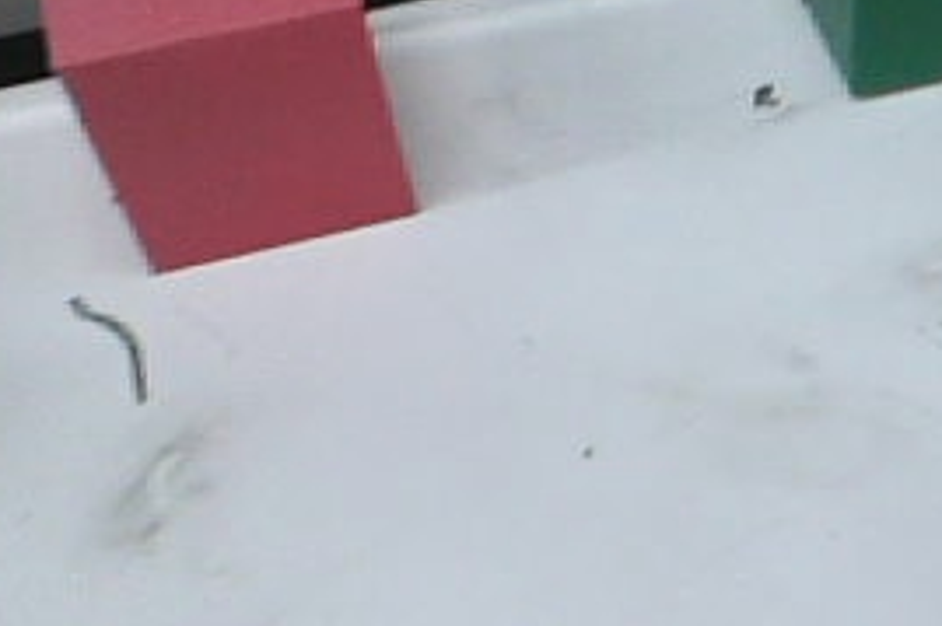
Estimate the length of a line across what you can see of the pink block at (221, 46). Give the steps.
Physical span ≈ 5.7 cm
Opposite edges: (67, 86), (362, 11)
Span in pixels = sqrt((362 - 67)^2 + (86 - 11)^2) = 304 px
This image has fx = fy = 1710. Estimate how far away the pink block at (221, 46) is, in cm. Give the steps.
Depth = focal length * physical span / span in pixels = 1710 * 5.7 / 304 = 32.1 cm
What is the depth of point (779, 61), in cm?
40.5
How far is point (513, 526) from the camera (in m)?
0.331
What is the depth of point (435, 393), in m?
0.351
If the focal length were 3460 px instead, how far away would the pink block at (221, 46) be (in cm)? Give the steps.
Depth = focal length * physical span / span in pixels = 3460 * 5.7 / 304 = 64.9 cm
